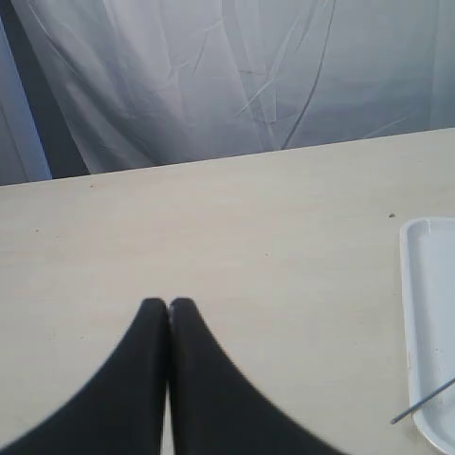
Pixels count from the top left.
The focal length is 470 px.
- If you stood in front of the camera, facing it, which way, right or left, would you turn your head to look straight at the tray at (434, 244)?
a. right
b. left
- b
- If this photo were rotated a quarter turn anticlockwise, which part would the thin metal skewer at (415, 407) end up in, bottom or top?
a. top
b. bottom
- a
